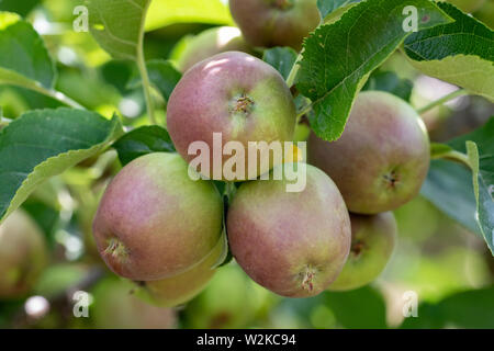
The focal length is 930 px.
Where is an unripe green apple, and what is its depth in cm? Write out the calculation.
Position in the image: (290, 233)
Edges: (242, 184), (335, 278)
Size in the image = √((335 - 242)² + (278 - 184)²) = 132 px
Physical size ≈ 5.5 cm
Depth = focal length × physical size / size in the image = 930 × 5.5 / 132 = 38.8 cm
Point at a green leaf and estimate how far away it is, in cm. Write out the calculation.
Position in the image: (451, 192)
Edges: (433, 160), (479, 234)
Size in the image = √((479 - 433)² + (234 - 160)²) = 87 px
Physical size ≈ 5.2 cm
Depth = focal length × physical size / size in the image = 930 × 5.2 / 87 = 55.6 cm
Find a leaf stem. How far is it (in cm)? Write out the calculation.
Position in the image: (442, 100)
Edges: (417, 111), (466, 90)
Size in the image = √((466 - 417)² + (111 - 90)²) = 53 px
Physical size ≈ 2.7 cm
Depth = focal length × physical size / size in the image = 930 × 2.7 / 53 = 47.4 cm
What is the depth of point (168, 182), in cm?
39.7
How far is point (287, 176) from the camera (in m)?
0.40
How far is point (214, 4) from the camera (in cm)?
52.5
